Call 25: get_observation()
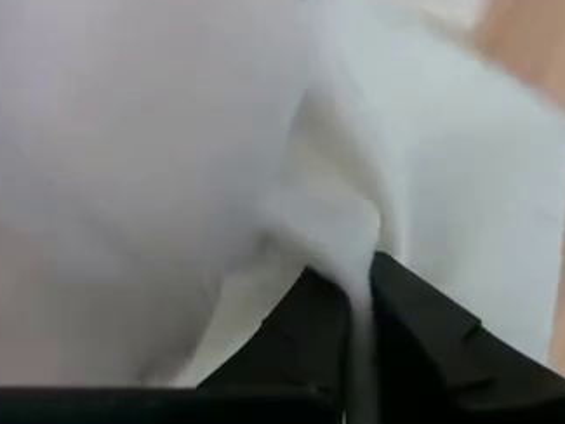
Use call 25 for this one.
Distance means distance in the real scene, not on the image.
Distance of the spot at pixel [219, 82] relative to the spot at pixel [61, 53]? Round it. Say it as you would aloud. four centimetres
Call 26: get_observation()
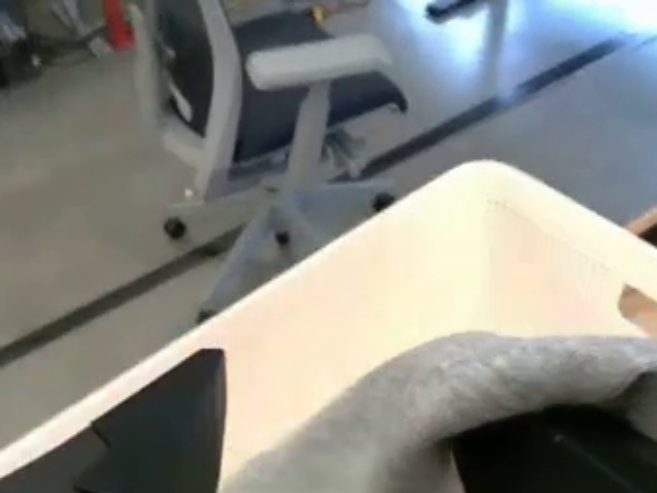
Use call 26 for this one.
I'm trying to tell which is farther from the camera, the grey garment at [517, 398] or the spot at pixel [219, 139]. the spot at pixel [219, 139]
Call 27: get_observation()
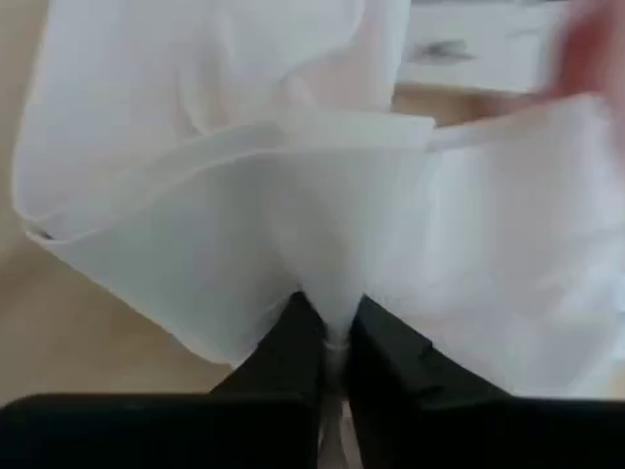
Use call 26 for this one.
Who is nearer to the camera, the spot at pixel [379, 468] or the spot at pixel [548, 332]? the spot at pixel [379, 468]
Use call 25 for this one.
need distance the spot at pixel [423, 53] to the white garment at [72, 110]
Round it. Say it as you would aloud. ten centimetres
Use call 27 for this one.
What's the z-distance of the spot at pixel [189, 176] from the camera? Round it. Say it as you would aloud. eleven centimetres
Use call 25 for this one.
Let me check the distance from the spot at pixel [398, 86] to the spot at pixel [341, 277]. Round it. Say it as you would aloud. eight centimetres
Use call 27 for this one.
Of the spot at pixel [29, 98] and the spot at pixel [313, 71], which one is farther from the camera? the spot at pixel [313, 71]
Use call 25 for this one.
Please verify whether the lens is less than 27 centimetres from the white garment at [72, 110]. yes
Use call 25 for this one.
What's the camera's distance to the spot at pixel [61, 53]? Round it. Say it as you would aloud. thirteen centimetres
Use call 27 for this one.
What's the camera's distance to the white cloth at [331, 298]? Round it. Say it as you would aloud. nine centimetres
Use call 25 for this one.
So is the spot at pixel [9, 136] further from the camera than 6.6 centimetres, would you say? yes
